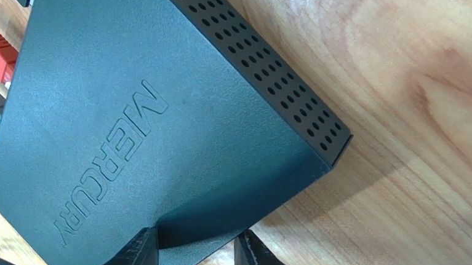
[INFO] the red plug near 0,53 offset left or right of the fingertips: left: 8 centimetres
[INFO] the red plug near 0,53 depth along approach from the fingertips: 6 centimetres
